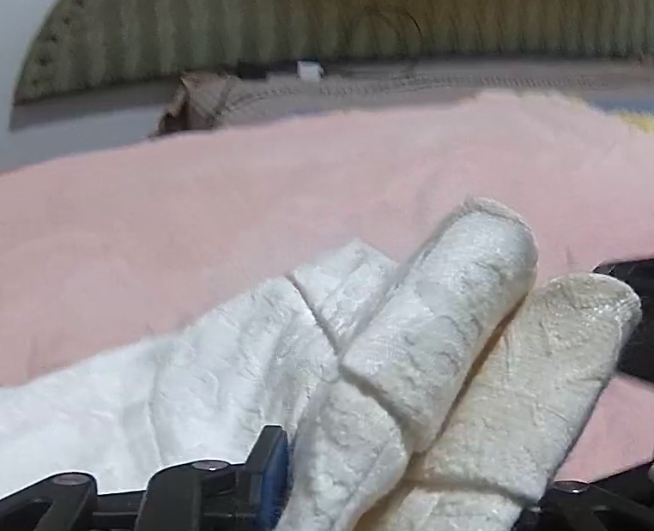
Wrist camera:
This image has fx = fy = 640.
distance from camera to the spot at pixel (36,324): 14 inches
distance from camera to the spot at pixel (89,310): 15 inches
distance from camera to the spot at pixel (302,241): 18 inches
distance from camera to the spot at pixel (618,252): 17 inches
distance from camera to the spot at pixel (606,454): 10 inches
